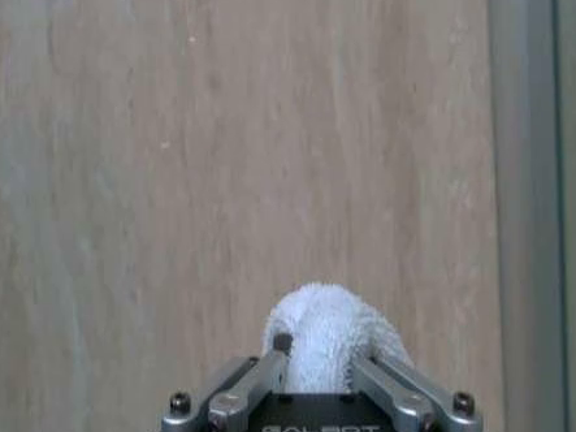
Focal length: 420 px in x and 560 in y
What's the camera's distance to point (x=78, y=167)?
A) 18.5 cm B) 32.0 cm C) 55.4 cm

B

From this vantage point, how far off is point (x=403, y=204)?
A) 34.9 cm B) 8.1 cm C) 16.9 cm D) 72.1 cm

A

Camera distance of point (x=59, y=379)?
A) 16.3 cm B) 33.0 cm

B

what depth is point (x=103, y=225) at
A) 32.5 cm B) 66.0 cm C) 16.0 cm D) 134.1 cm

A

How far does point (x=50, y=290) sit from point (x=78, y=167)?
A) 7.5 cm B) 5.2 cm

A

What's the camera's distance to point (x=399, y=145)?
A) 19.8 cm B) 11.4 cm C) 34.5 cm

C

What is the Euclidean distance between point (x=103, y=225) and point (x=59, y=379)?
A) 9.7 cm B) 18.5 cm

A

What's the distance from my viewpoint to point (x=50, y=290)?
A) 167.0 cm B) 32.5 cm C) 96.7 cm D) 56.1 cm

B

